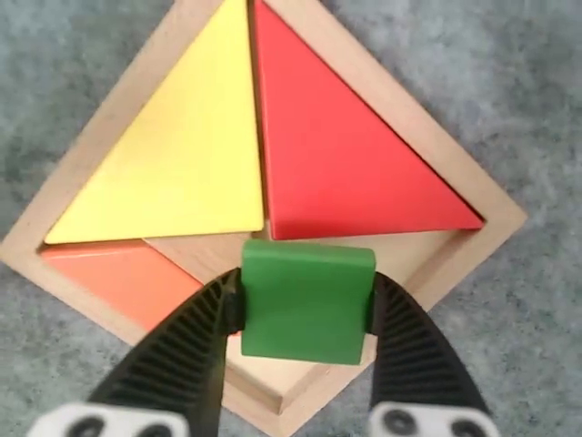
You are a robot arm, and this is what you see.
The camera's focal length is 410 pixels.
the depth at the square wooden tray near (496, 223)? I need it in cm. 13.4
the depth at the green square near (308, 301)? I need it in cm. 11.3
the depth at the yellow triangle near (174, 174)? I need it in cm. 12.6
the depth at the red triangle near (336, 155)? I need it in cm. 12.5
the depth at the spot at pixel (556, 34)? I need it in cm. 12.4
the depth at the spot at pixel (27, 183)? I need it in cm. 13.6
